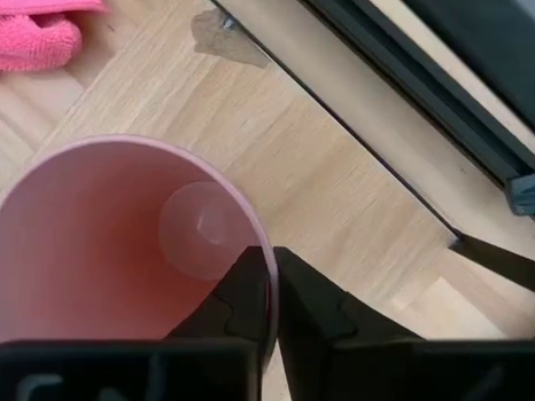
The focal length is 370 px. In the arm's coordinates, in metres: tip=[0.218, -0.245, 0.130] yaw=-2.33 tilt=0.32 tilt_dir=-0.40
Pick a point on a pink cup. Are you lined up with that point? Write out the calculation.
Pink cup: at (121, 246)
Spot straight below the gripper: (276, 222)
Gap right in the image ≈ -0.064 m
Gap up in the image ≈ -0.005 m
Image right, in the arm's axes = (cos(yaw), sin(yaw)) = (cos(-2.33), sin(-2.33)) = (-0.688, -0.725)
Image up, in the arm's axes = (-sin(yaw), cos(yaw)) = (0.725, -0.688)
Move = gap right × image right + gap up × image up = -0.064 × (-0.688, -0.725) + (-0.005) × (0.725, -0.688) = (0.040, 0.050) m
Target = tip + move = (0.218, -0.245) + (0.040, 0.050) = (0.258, -0.195) m
Distance to move = √(0.040² + 0.050²) = 0.064 m
Lined up (within 0.02 m)? 0.064 ≥ 0.02, so no
